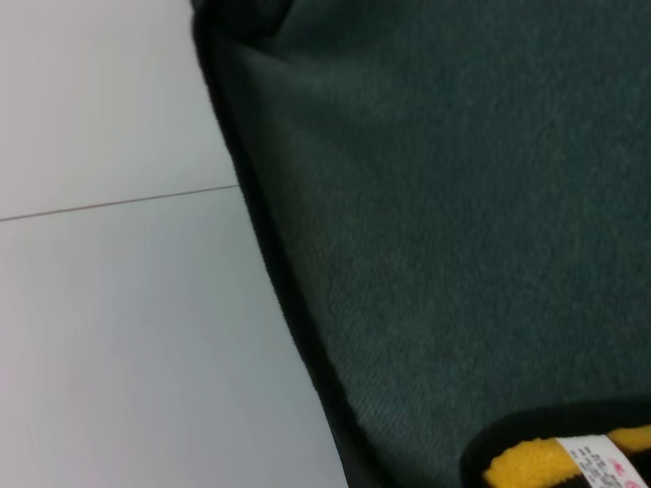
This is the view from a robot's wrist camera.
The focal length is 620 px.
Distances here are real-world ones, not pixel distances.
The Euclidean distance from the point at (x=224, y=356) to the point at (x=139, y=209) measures 13.2 cm.
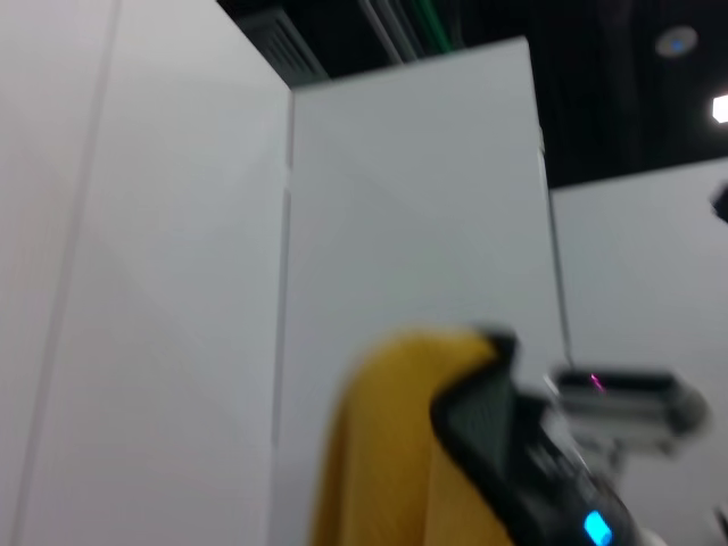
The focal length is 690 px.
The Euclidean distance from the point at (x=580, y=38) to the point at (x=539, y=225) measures 302.9 cm.
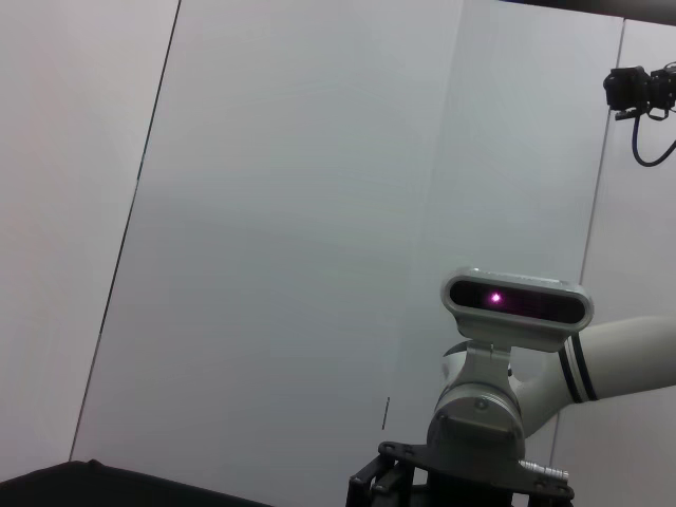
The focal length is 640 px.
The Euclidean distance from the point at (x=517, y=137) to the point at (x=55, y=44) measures 87.7 cm.
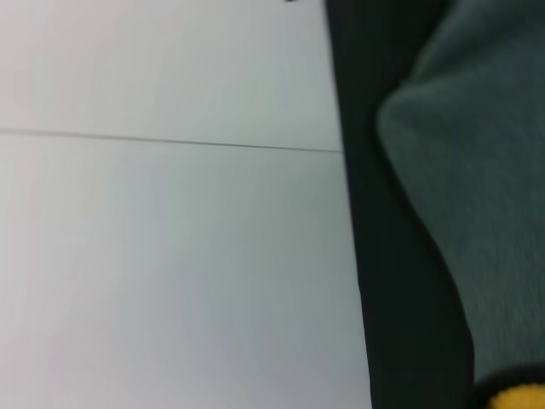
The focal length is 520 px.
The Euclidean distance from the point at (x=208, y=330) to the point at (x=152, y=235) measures 10.5 cm.
